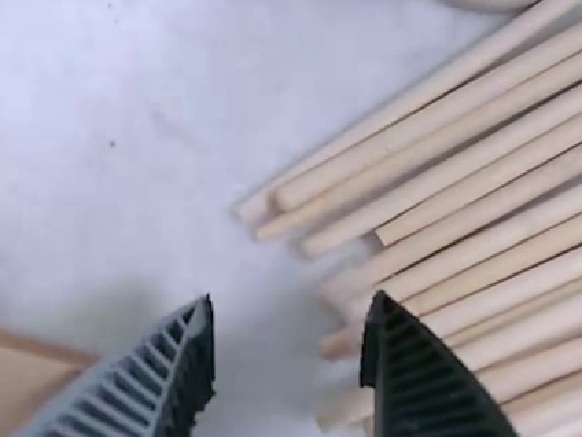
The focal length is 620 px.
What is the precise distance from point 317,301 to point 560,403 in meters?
0.064

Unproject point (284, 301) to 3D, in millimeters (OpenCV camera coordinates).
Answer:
(-2, 23, 174)

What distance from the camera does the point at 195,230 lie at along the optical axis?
17.7cm

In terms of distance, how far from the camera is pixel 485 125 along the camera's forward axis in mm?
167

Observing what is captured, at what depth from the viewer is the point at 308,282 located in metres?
0.174

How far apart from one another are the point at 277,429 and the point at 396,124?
8.8cm

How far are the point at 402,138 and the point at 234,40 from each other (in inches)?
2.31

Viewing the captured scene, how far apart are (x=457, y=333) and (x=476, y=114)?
57mm

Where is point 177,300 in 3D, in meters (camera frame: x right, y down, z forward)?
(-0.032, 0.023, 0.175)

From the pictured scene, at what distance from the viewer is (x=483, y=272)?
164 millimetres

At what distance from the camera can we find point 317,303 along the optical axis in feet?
0.568

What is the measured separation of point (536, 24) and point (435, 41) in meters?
0.026

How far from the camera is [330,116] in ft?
0.587

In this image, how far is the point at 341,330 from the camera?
0.172 metres

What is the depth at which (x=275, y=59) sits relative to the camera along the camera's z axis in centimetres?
18.2

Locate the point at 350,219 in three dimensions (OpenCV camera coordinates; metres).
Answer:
(0.016, 0.000, 0.168)

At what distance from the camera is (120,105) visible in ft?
0.602

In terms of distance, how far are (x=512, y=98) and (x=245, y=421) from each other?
11.2cm
